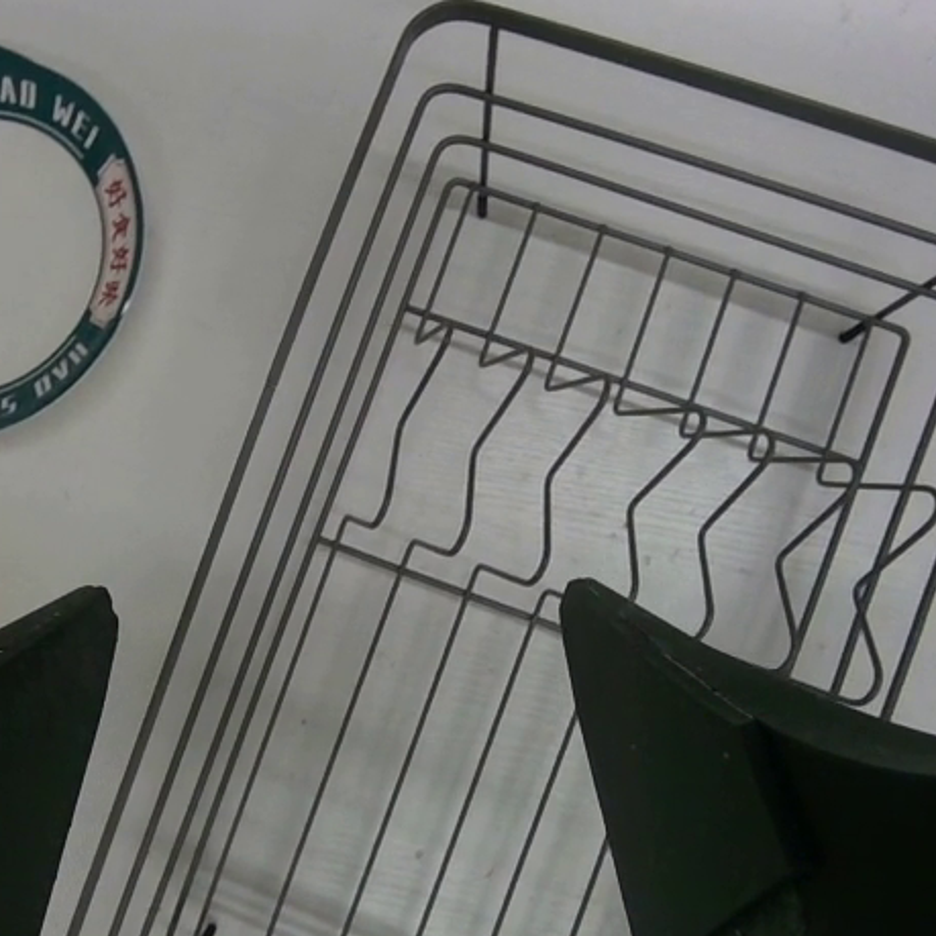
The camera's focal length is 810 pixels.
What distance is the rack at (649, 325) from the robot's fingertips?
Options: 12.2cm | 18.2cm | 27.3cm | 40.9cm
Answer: 27.3cm
